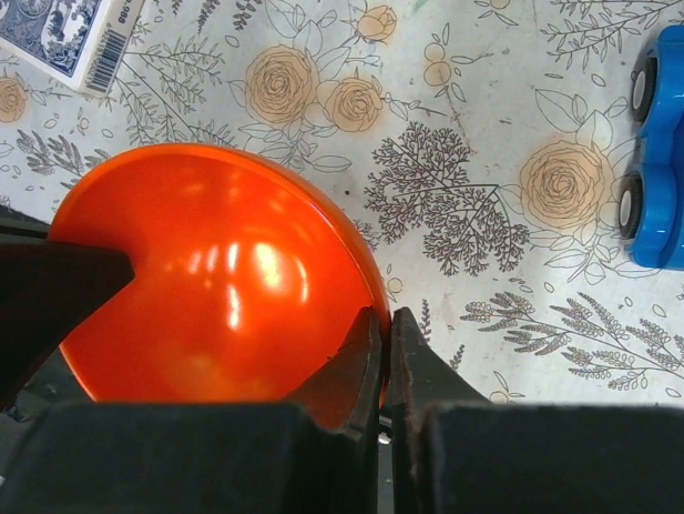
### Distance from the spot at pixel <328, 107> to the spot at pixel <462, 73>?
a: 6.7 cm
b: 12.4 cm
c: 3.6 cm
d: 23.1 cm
a

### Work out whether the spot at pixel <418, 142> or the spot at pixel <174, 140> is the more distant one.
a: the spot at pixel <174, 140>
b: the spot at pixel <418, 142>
a

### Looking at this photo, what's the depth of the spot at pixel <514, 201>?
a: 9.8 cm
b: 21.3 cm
b

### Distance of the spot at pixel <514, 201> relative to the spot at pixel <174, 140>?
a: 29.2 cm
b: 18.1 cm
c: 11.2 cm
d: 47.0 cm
b

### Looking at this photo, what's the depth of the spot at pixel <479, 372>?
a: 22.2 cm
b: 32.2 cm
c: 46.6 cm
a

